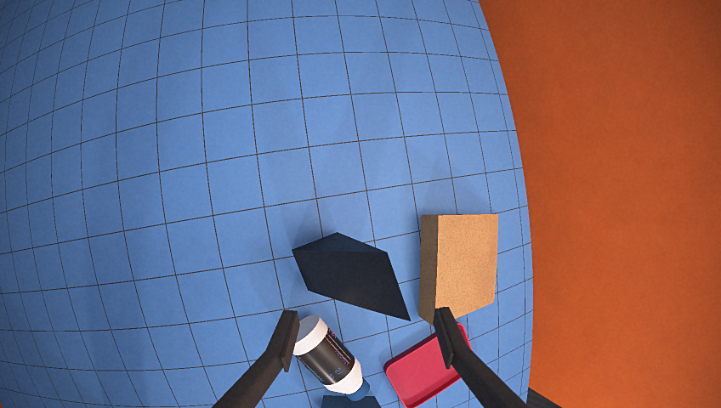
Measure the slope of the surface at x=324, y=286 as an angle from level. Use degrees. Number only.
71

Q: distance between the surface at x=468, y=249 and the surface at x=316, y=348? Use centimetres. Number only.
21

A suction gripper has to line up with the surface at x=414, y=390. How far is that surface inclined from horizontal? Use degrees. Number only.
0

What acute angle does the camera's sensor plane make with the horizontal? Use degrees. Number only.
15

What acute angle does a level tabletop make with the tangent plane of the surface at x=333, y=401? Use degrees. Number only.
90

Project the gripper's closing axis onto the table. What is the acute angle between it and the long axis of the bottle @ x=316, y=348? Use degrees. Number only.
56

